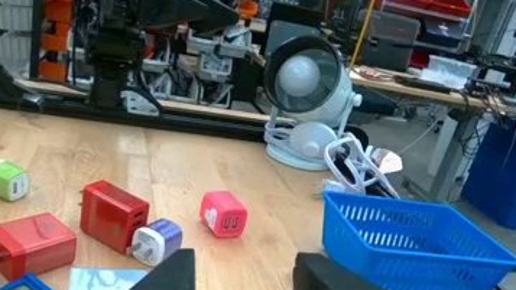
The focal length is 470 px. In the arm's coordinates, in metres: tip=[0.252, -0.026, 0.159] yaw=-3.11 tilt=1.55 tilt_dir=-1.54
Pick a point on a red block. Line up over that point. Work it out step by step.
Red block: at (28, 243)
Where the gripper would land: below the image
Offset right in the image ≈ -0.116 m
Offset up in the image ≈ 0.216 m
Image right, in the arm's axes = (cos(yaw), sin(yaw)) = (cos(-3.11), sin(-3.11)) = (-1.000, -0.032)
Image up, in the arm's axes = (-sin(yaw), cos(yaw)) = (0.032, -1.000)
Move = offset right × image right + offset up × image up = -0.116 × (-1.000, -0.032) + 0.216 × (0.032, -1.000) = (0.123, -0.212) m
New position = tip + move = (0.252, -0.026) + (0.123, -0.212) = (0.375, -0.238) m
Length of the move = √(0.123² + (-0.212)²) = 0.245 m
Lined up already (within 0.02 m)? 0.245 ≥ 0.02, so no
